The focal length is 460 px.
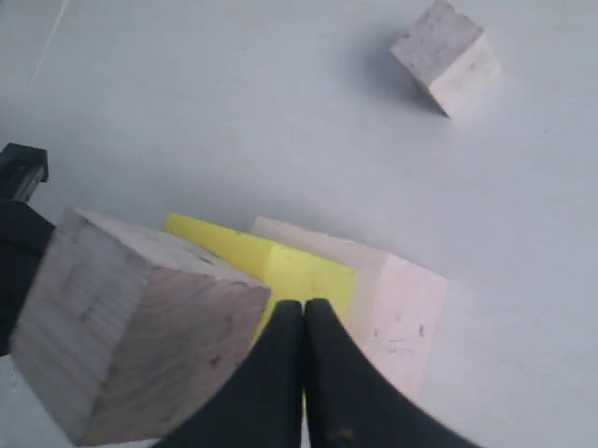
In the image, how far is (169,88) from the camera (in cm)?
46.8

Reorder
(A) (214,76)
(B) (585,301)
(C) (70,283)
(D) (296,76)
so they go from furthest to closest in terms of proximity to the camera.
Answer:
1. (A) (214,76)
2. (D) (296,76)
3. (B) (585,301)
4. (C) (70,283)

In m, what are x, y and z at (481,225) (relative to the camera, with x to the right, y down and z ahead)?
(0.101, 0.011, 0.253)

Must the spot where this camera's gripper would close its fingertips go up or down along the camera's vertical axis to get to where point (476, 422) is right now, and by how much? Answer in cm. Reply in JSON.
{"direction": "down", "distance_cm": 7.4}

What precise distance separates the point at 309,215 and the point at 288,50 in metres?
0.144

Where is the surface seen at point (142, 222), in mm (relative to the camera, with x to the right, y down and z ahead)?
(-147, 17, 439)

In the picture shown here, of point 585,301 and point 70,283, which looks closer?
point 70,283

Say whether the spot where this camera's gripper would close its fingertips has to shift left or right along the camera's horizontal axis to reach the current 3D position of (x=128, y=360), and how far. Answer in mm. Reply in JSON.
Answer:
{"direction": "left", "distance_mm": 45}

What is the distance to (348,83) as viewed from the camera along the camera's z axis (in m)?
0.332

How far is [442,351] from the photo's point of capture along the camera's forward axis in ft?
0.815

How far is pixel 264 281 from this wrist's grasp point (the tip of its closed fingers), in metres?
0.038

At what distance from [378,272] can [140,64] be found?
0.422 m

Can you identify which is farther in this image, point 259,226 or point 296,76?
point 296,76

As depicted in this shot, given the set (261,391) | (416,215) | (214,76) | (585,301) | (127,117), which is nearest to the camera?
(261,391)

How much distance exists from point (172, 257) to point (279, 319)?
0.046 m

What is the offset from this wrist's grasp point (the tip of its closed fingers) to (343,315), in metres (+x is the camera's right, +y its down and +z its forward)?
(0.018, 0.014, 0.077)

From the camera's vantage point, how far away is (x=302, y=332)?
9.9 cm

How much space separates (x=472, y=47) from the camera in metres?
0.237

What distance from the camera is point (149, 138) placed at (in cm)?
46.7

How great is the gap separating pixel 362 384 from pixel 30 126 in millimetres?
708

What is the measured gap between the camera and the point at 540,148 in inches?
9.62

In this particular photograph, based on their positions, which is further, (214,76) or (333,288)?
(214,76)

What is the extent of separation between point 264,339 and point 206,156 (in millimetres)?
332

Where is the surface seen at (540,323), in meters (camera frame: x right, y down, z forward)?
(0.118, 0.057, 0.225)

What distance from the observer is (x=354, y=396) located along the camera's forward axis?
2.92 inches

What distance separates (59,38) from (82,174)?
0.266m

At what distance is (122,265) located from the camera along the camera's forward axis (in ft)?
0.395
